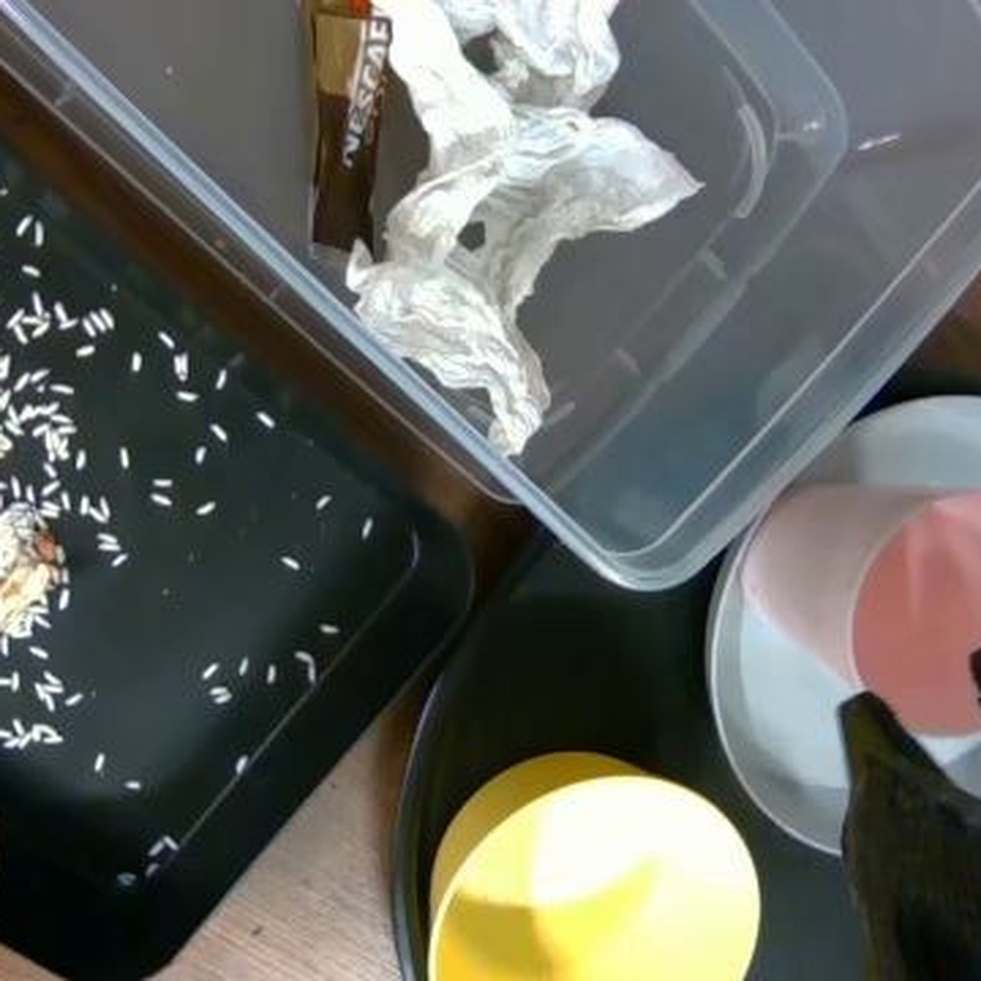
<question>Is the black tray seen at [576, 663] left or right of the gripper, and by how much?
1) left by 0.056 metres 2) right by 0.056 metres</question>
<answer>2</answer>
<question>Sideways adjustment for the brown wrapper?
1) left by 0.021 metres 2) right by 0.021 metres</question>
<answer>1</answer>
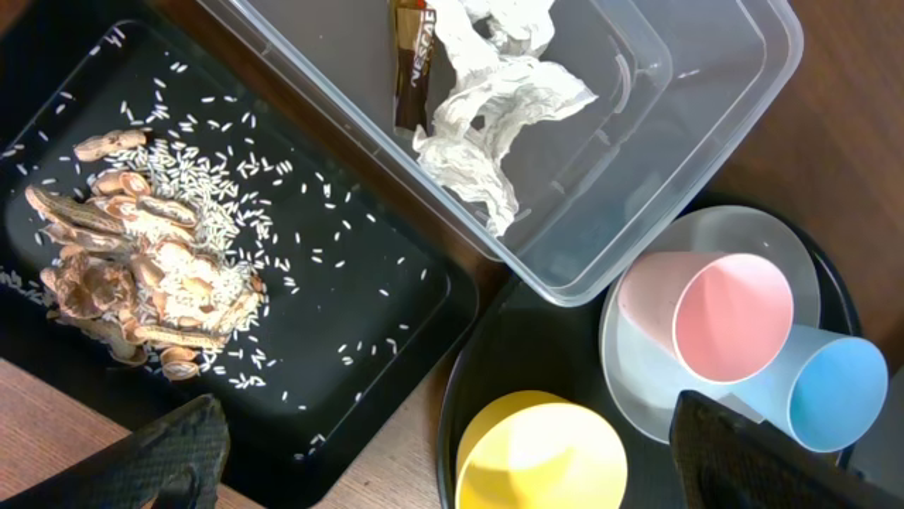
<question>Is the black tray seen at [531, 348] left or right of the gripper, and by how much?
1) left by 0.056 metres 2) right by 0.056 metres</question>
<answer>2</answer>
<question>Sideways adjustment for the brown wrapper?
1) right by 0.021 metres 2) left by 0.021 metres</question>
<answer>2</answer>
